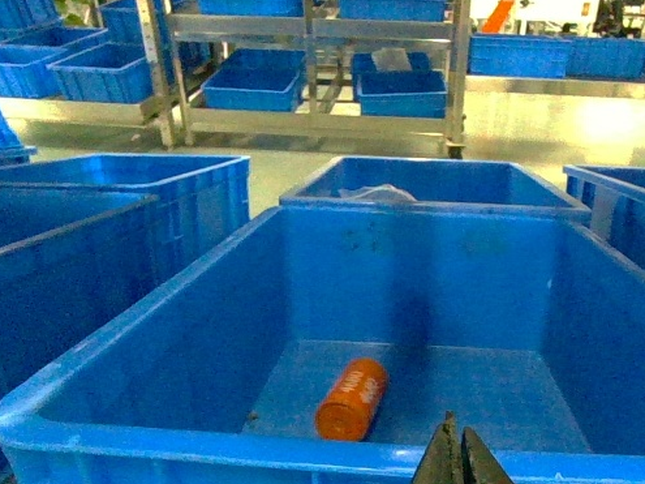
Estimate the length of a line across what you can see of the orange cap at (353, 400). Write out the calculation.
True size ≈ 4.5 cm
Edges: (329, 390), (377, 410)
Size in the image = √((377 - 329)² + (410 - 390)²) = 52 px
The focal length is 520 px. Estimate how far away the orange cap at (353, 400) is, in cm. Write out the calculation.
Distance = focal length · true size / size in the image = 520 · 4.5 / 52 = 45.0 cm
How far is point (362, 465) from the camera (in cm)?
16.4
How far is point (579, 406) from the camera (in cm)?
47.3
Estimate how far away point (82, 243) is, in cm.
46.5
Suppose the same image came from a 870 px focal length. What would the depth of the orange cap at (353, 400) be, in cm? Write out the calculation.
Distance = focal length · true size / size in the image = 870 · 4.5 / 52 = 75.3 cm
